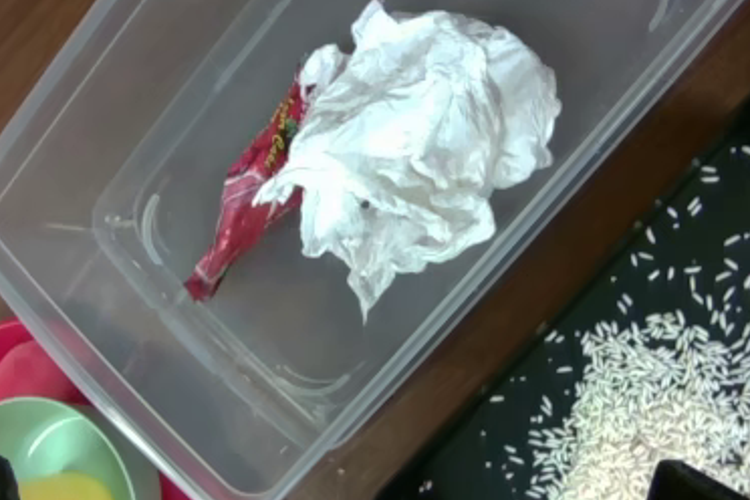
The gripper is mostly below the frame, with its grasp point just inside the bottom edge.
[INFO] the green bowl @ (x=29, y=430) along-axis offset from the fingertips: 0.199 meters.
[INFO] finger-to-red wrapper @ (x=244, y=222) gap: 0.243 meters.
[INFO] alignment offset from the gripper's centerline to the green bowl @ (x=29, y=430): 0.160 meters left and 0.158 meters down.
